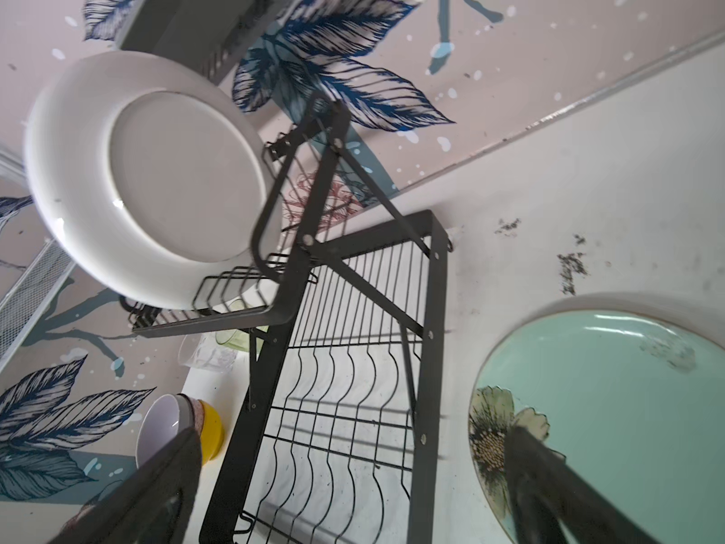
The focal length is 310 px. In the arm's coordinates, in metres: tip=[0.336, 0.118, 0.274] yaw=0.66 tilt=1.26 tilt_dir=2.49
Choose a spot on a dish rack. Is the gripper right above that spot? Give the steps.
Dish rack: pixel (329, 469)
Where the gripper would land: (548, 502)
Offset right in the image ≈ -0.228 m
Offset up in the image ≈ 0.043 m
Image right, in the arm's axes = (cos(yaw), sin(yaw)) = (cos(0.66), sin(0.66)) = (0.790, 0.613)
Image up, in the arm's axes = (-sin(yaw), cos(yaw)) = (-0.613, 0.790)
Move = offset right * image right + offset up * image up = -0.228 * (0.790, 0.613) + 0.043 * (-0.613, 0.790) = (-0.206, -0.106) m
Target = tip + move = (0.336, 0.118) + (-0.206, -0.106) = (0.130, 0.012) m
Distance to move = sqrt((-0.206)^2 + (-0.106)^2) = 0.232 m
Lined up (within 0.02 m)? 0.232 >= 0.02, so no
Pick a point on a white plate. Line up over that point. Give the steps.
White plate: pixel (151, 180)
Where the gripper would land: (548, 502)
Offset right in the image ≈ -0.138 m
Offset up in the image ≈ 0.175 m
Image right, in the arm's axes = (cos(yaw), sin(yaw)) = (cos(0.66), sin(0.66)) = (0.790, 0.613)
Image up, in the arm's axes = (-sin(yaw), cos(yaw)) = (-0.613, 0.790)
Move = offset right * image right + offset up * image up = -0.138 * (0.790, 0.613) + 0.175 * (-0.613, 0.790) = (-0.216, 0.054) m
Target = tip + move = (0.336, 0.118) + (-0.216, 0.054) = (0.120, 0.172) m
Distance to move = sqrt((-0.216)^2 + 0.054^2) = 0.223 m
Already lined up (within 0.02 m)? 0.223 >= 0.02, so no
